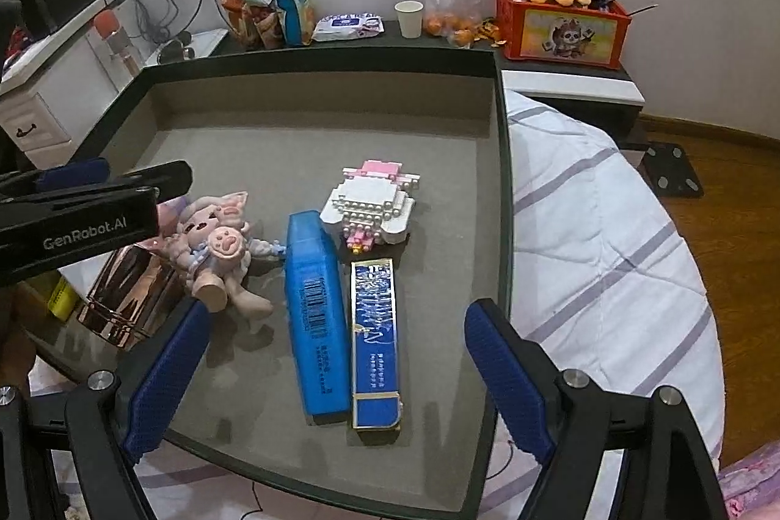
Operator: Teleop here, how wide is the blue case at x=313, y=286 so I can set the jaws in centimeters?
Robot: The blue case at x=313, y=286: about 2.6 cm.
